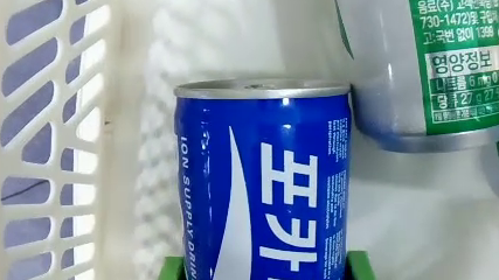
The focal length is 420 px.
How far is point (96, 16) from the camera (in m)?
0.12
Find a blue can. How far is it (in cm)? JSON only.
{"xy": [267, 259], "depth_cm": 10.9}
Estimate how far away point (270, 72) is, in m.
0.15
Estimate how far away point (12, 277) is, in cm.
9.0
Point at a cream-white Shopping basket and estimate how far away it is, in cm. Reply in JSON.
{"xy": [46, 107], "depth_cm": 9.9}
